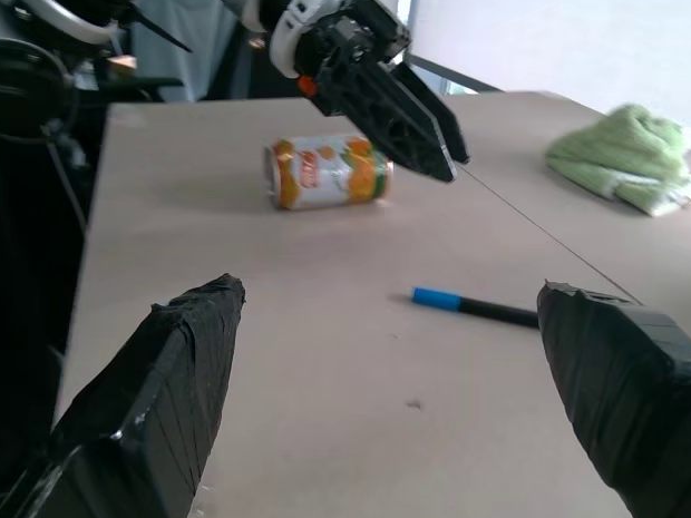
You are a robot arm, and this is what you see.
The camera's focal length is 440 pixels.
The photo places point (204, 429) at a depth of eight centimetres.
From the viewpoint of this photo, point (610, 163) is forty-six centimetres away.
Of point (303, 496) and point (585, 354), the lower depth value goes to point (585, 354).
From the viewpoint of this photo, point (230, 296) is nine centimetres away.
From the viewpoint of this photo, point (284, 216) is forty centimetres away.
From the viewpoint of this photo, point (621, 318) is seven centimetres away.
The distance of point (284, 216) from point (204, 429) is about thirty-three centimetres.
